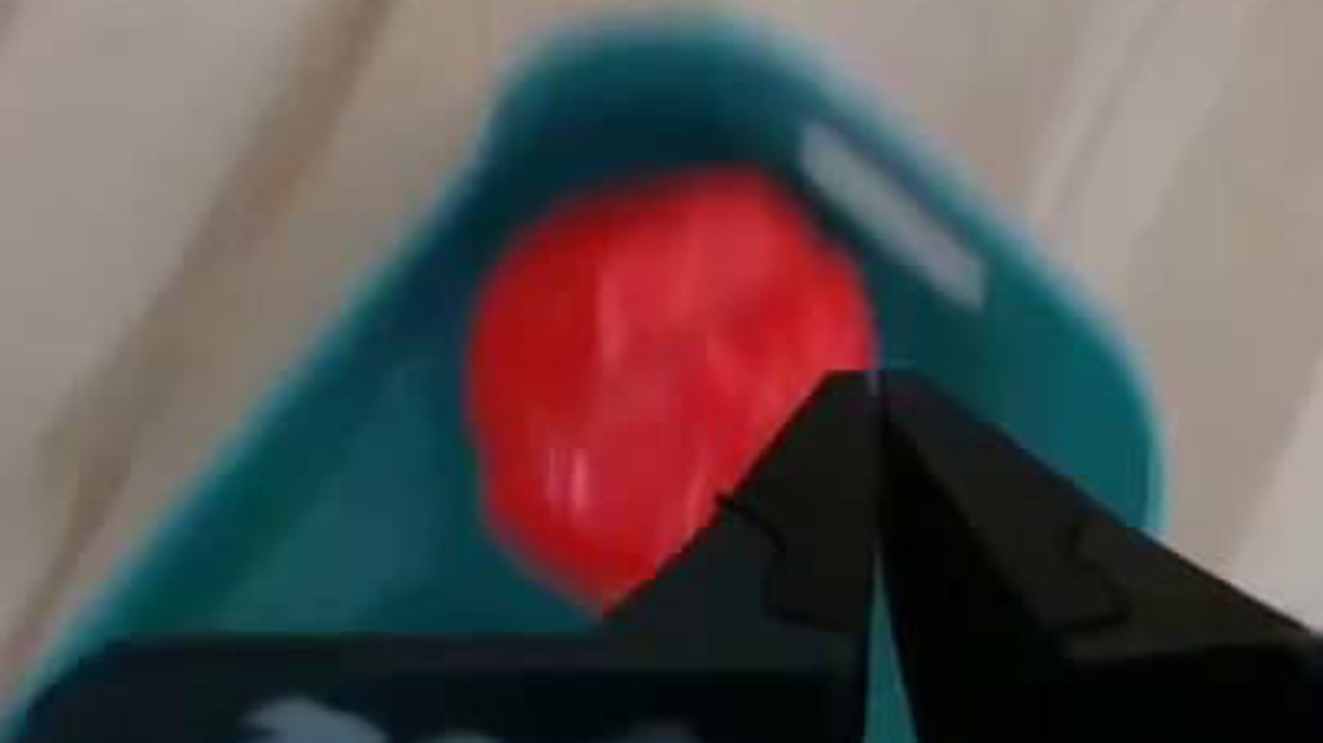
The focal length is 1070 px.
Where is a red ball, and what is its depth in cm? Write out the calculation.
Location: (669, 306)
Edge pixels: (485, 504), (796, 203)
Span in pixels = sqrt((796 - 485)^2 + (504 - 203)^2) = 433 px
Real span: about 5.5 cm
Distance from the camera = focal length * real span / span in pixels = 1070 * 5.5 / 433 = 13.6 cm
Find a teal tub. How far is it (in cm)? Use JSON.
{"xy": [325, 538], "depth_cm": 16.8}
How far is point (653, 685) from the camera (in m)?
0.035
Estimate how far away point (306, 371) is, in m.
0.169
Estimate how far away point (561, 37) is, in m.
0.178
